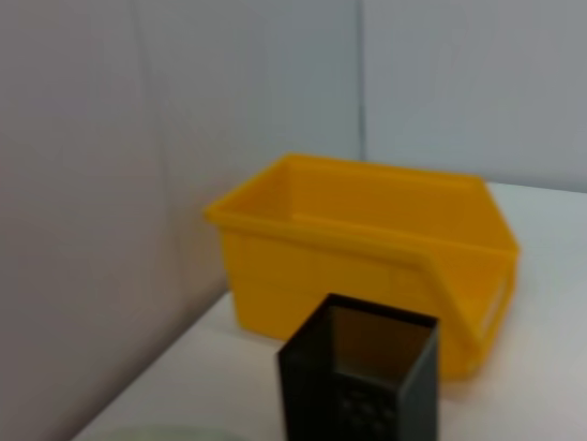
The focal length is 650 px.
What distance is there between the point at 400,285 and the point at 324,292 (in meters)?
0.064

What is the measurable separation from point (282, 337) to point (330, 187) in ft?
0.454

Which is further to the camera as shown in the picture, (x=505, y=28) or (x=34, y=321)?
(x=505, y=28)

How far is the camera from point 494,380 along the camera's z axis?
1.602ft

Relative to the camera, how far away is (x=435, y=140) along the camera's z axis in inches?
32.69

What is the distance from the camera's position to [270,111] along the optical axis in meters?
0.700

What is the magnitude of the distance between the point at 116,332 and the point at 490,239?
1.027 ft

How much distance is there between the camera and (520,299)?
57.8 centimetres

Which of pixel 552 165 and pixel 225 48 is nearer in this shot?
pixel 225 48

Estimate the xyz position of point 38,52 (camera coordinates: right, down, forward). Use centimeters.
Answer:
(-16.5, -10.9, 42.4)

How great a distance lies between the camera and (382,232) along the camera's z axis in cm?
57.2

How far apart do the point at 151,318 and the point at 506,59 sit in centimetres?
49.3

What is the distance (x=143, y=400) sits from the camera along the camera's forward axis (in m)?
0.490

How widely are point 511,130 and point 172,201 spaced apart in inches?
17.17

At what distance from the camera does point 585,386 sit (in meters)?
0.477

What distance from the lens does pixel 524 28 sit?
0.737m

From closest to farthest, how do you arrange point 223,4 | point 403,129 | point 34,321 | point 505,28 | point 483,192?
point 34,321 < point 483,192 < point 223,4 < point 505,28 < point 403,129

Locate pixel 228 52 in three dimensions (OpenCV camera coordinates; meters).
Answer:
(-0.061, -0.158, 0.614)

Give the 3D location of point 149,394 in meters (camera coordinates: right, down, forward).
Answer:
(-0.109, 0.132, 0.495)

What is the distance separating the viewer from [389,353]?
1.211 ft

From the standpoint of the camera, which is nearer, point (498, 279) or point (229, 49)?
point (498, 279)

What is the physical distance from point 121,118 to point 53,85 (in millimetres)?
69

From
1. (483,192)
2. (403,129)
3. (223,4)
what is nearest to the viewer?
(483,192)
